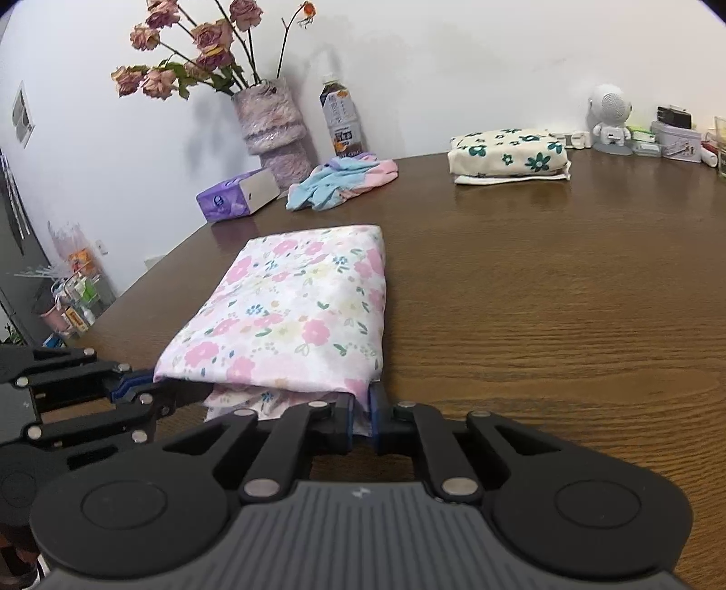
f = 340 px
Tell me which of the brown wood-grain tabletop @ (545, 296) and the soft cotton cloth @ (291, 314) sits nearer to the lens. soft cotton cloth
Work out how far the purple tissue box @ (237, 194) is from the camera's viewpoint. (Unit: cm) 56.5
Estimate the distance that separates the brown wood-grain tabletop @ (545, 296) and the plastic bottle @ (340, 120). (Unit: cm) 55.2
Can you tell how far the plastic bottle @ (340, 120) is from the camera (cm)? 59.8
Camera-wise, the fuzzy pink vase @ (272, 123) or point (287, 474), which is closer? point (287, 474)
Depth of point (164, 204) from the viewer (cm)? 100.2
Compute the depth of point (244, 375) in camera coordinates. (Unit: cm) 13.7
